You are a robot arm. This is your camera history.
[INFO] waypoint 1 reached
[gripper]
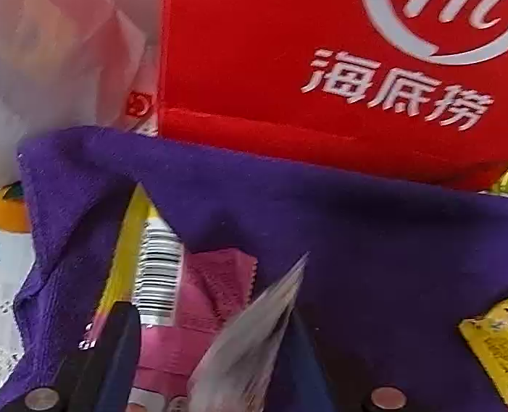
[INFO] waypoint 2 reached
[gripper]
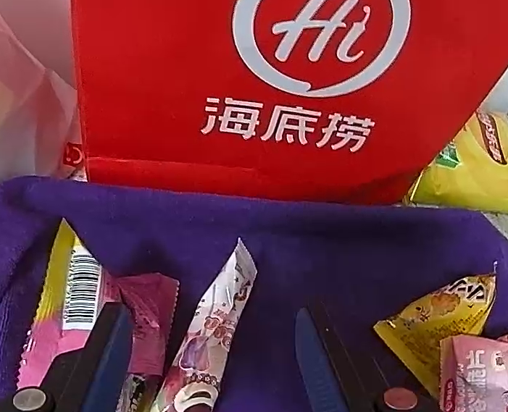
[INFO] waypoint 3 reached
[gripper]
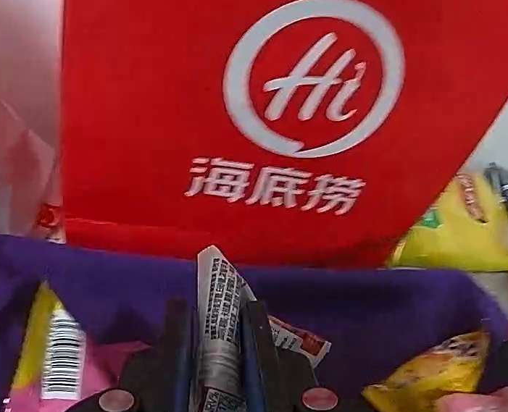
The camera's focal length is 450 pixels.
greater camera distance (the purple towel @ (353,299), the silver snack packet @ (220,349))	The purple towel.
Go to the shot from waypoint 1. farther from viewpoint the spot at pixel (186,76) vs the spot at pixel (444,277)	The spot at pixel (444,277).
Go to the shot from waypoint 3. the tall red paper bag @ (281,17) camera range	6.6 inches.
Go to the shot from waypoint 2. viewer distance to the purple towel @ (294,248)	11.4 inches.
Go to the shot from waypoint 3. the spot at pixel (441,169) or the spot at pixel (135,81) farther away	The spot at pixel (441,169).
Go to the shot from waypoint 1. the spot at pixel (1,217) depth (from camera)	8.3 inches.
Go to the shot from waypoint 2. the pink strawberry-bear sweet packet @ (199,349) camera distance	8.3 inches.
